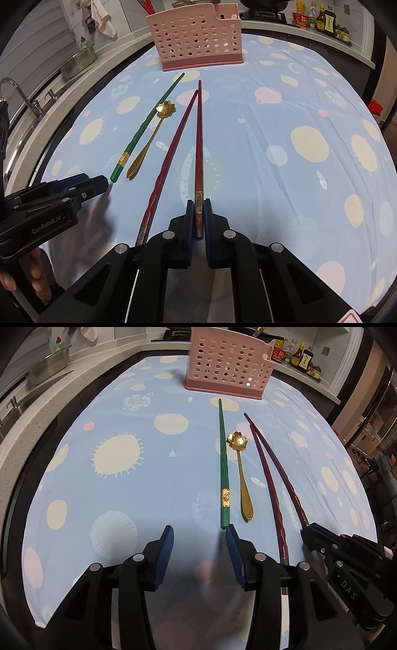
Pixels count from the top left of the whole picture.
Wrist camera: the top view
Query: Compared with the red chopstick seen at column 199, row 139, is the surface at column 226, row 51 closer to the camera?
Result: No
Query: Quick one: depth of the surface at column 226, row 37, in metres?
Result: 0.22
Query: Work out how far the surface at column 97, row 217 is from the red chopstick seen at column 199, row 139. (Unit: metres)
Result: 0.14
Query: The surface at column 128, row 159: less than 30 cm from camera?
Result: Yes
